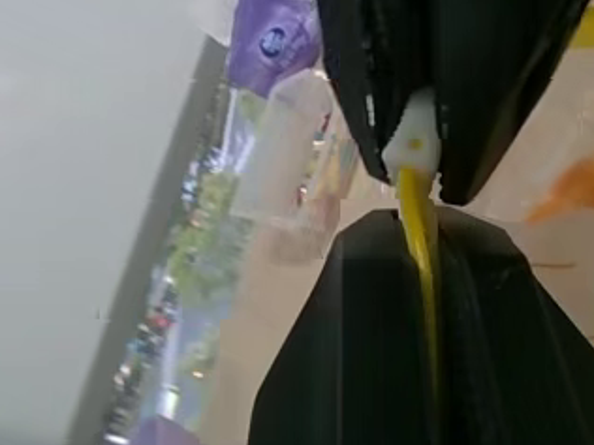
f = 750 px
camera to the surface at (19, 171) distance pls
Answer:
71.5 cm
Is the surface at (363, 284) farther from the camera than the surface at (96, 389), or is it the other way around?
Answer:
The surface at (96, 389)
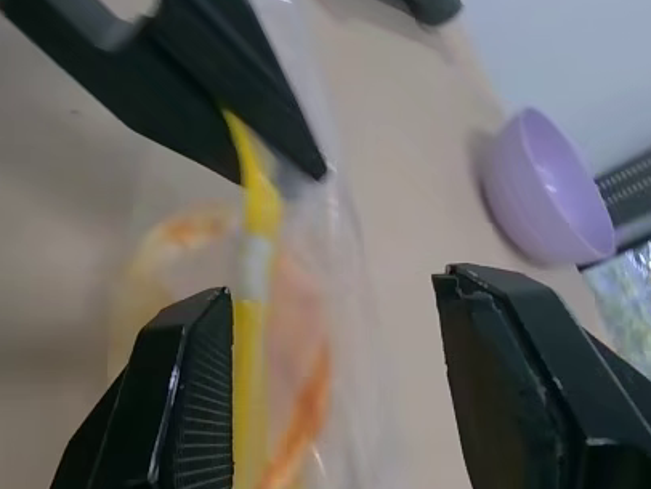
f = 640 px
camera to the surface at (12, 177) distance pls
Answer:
17.6 cm
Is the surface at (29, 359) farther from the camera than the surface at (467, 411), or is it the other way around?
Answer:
The surface at (29, 359)
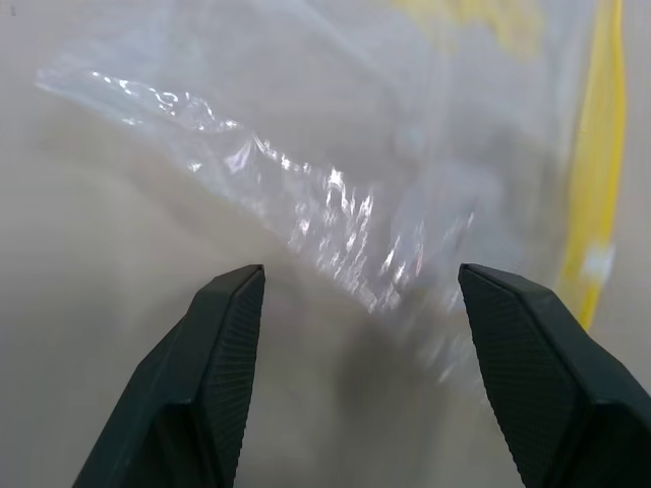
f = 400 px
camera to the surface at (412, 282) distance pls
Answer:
10.7 cm
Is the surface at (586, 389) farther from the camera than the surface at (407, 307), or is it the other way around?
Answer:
The surface at (407, 307)
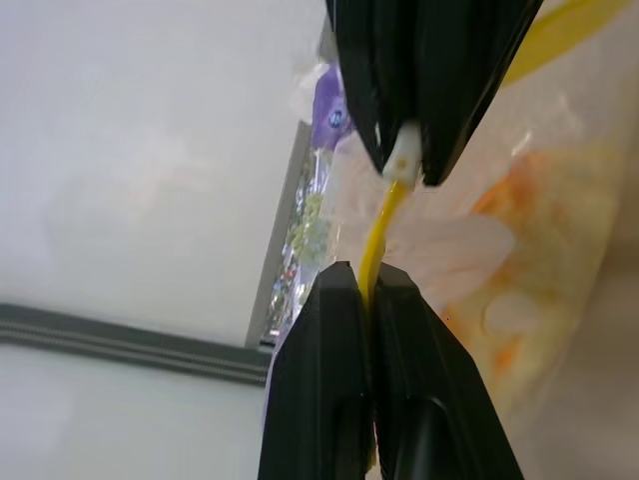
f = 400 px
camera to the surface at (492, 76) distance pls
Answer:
7.0 cm
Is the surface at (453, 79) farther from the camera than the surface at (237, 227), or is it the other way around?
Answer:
The surface at (237, 227)
